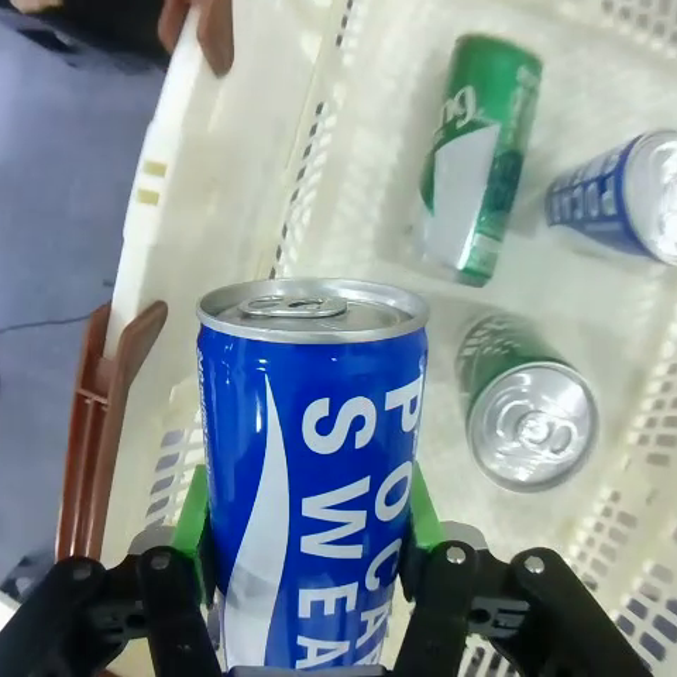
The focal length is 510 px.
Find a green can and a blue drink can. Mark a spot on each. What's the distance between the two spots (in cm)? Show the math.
Green can: at (532, 422), depth ≈ 16.6 cm
Blue drink can: at (313, 366), depth ≈ 9.1 cm
Offset in the image plane ≈ 8.9 cm
Depth offset = 16.6 - 9.1 = 7.5 cm
Distance = sqrt(offset in the image plane^2 + depth offset^2) = sqrt(8.9^2 + 7.5^2) = 11.6 cm
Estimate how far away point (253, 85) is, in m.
0.147
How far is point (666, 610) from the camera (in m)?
0.156
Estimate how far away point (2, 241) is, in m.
1.204
